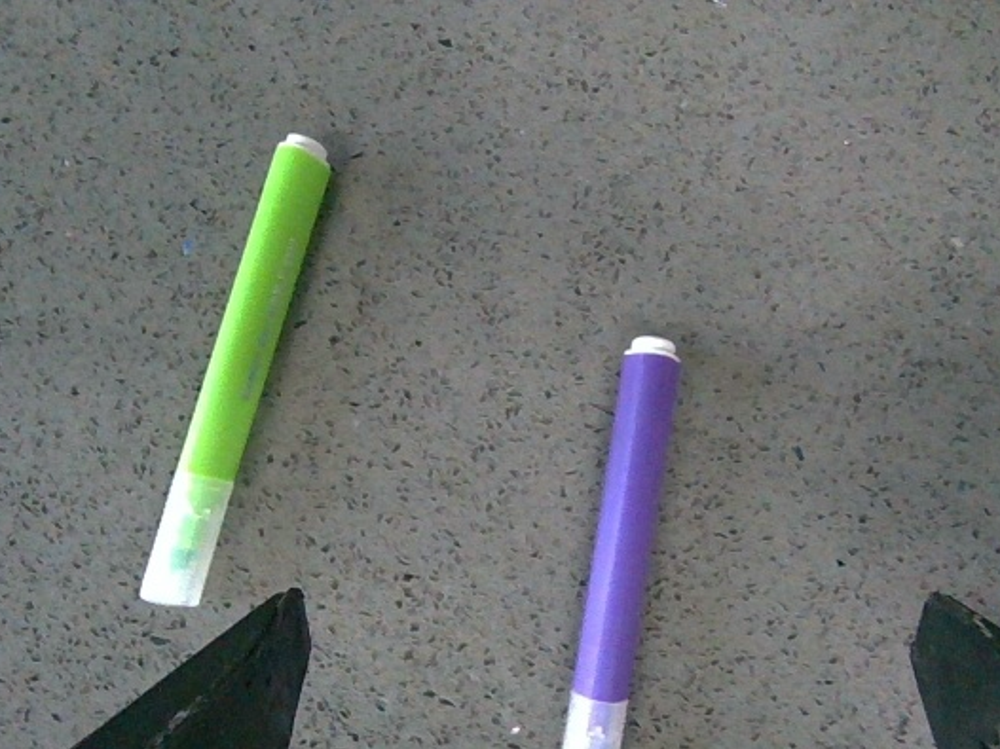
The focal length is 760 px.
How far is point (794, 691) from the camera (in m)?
0.203
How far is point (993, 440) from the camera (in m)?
0.210
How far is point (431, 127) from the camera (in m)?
0.218
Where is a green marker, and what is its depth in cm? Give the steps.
Pixel: (298, 173)
Edges: (166, 604), (309, 138)
Span in pixels = sqrt((309 - 166)^2 + (604 - 138)^2) = 487 px
Actual span: about 13.0 cm
Depth = focal length * actual span / span in pixels = 760 * 13.0 / 487 = 20.3 cm
